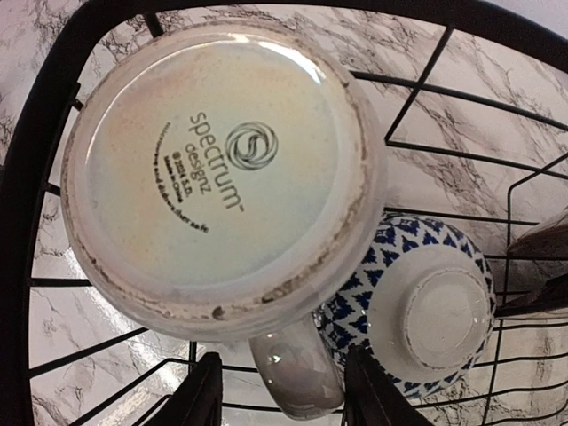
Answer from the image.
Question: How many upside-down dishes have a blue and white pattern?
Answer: Just one

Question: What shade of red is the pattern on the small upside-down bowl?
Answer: The pattern on the bowl is blue, not red.

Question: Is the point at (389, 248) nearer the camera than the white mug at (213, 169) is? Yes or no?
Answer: no

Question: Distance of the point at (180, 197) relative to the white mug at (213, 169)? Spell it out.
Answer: nine millimetres

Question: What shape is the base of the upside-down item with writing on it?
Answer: Round

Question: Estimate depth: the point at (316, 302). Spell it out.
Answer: sixty-two millimetres

